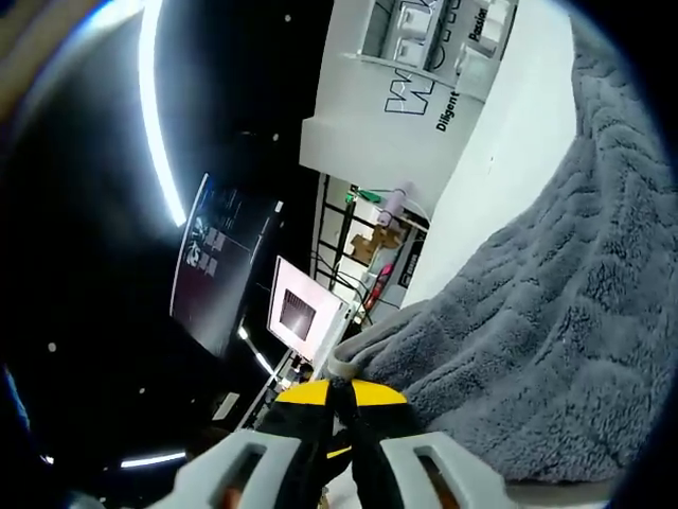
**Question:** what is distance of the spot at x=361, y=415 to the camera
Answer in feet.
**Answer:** Approx. 0.2 feet

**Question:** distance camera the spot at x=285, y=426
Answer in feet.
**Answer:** Approx. 0.2 feet

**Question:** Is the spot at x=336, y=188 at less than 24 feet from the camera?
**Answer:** Yes

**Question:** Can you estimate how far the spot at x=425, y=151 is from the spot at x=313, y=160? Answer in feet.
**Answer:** Approx. 5.0 feet

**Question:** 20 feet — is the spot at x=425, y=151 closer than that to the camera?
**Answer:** Yes

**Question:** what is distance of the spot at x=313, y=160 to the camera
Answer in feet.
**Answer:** Approx. 9.1 feet

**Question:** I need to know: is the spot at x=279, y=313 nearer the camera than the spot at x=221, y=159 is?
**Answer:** Yes

